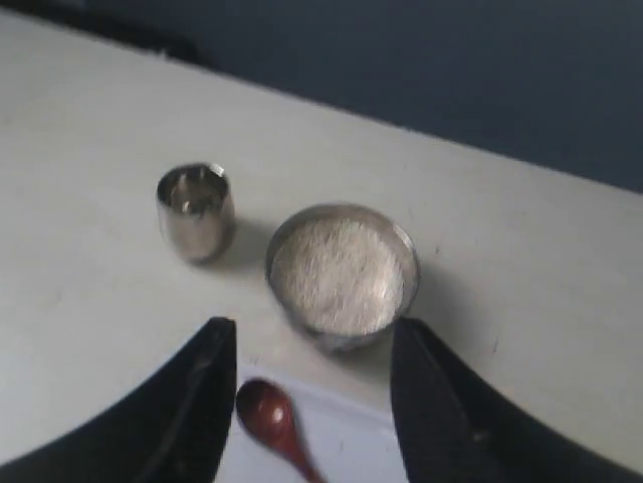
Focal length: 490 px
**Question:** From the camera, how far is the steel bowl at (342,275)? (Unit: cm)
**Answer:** 46.9 centimeters

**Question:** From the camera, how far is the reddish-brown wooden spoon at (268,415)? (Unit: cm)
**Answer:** 41.1 centimeters

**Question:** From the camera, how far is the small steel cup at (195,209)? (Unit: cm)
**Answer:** 48.8 centimeters

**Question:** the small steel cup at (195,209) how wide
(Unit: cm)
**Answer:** 7.0 centimeters

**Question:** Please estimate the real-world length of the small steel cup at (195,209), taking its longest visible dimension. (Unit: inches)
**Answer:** 3.9 inches

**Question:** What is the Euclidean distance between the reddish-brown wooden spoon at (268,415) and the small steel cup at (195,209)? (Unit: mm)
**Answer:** 204 millimeters

